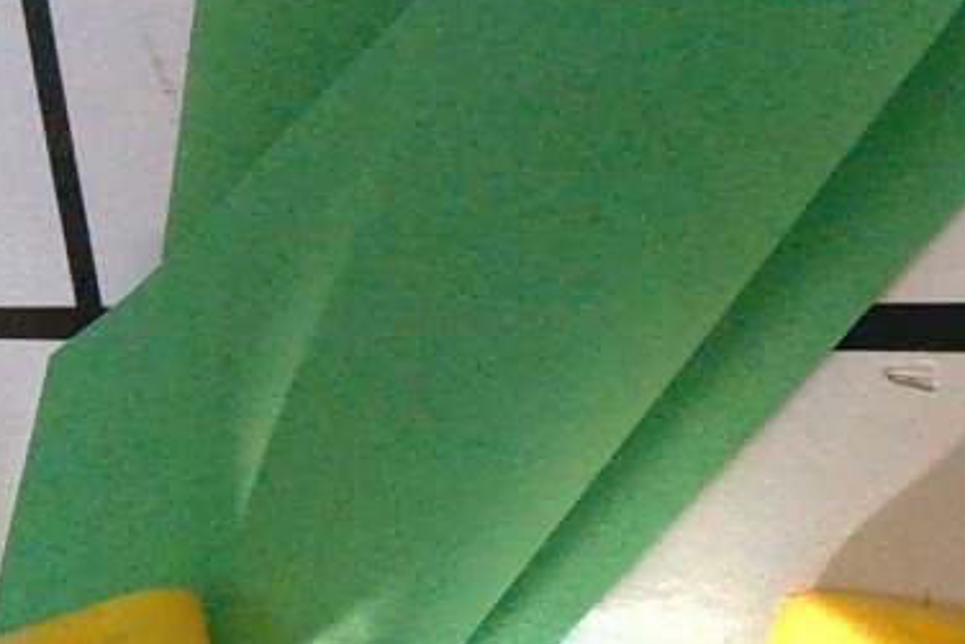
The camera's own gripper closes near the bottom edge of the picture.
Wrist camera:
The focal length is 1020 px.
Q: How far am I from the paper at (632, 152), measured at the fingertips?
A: 4.8 centimeters.
